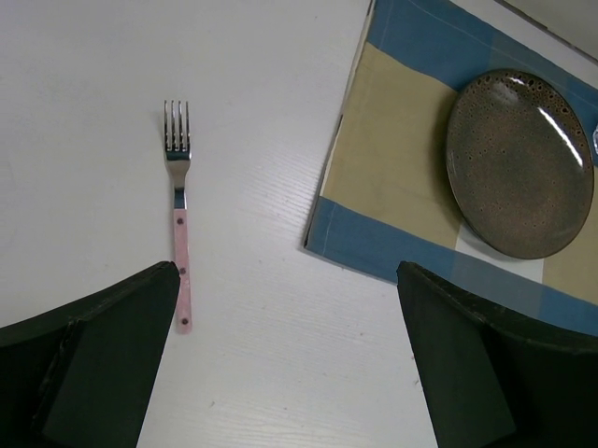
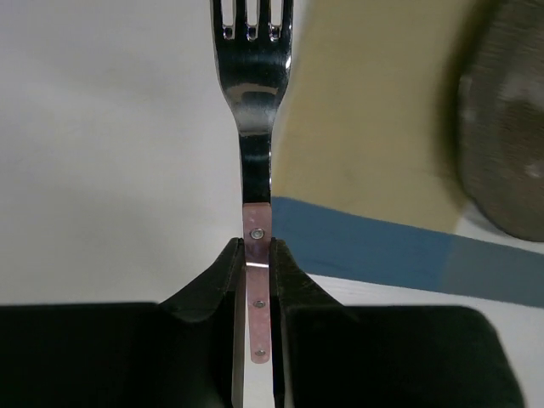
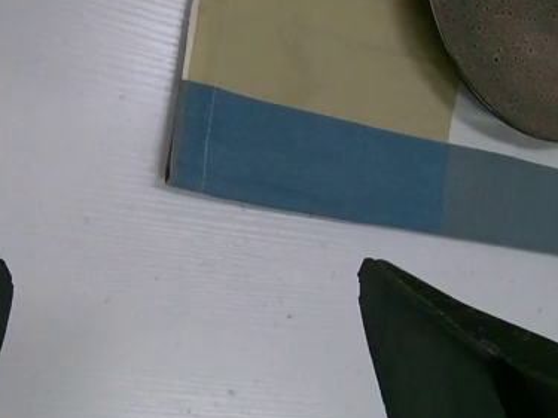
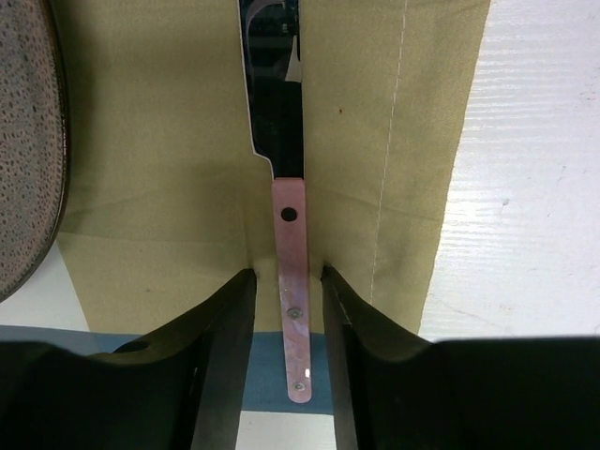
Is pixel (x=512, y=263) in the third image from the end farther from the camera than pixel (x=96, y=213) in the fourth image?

Yep

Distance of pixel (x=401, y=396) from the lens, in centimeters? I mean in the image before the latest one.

12.5

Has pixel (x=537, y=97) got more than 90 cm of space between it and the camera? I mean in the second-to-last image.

Nope

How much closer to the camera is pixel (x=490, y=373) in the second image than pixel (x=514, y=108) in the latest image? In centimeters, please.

8.6

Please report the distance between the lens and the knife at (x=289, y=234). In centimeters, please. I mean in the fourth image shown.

13.9

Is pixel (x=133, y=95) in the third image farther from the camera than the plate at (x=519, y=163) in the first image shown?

Nope

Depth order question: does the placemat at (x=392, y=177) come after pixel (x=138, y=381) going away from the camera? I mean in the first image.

Yep

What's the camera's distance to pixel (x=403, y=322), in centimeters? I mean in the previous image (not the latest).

12.2

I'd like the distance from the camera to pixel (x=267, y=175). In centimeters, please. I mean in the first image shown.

37.5

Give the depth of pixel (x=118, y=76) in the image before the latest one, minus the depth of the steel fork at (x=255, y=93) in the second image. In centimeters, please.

19.4

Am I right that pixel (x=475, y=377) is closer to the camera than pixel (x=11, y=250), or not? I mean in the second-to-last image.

Yep

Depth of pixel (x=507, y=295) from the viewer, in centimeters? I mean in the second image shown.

33.0

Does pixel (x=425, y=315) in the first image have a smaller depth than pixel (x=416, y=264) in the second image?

Yep

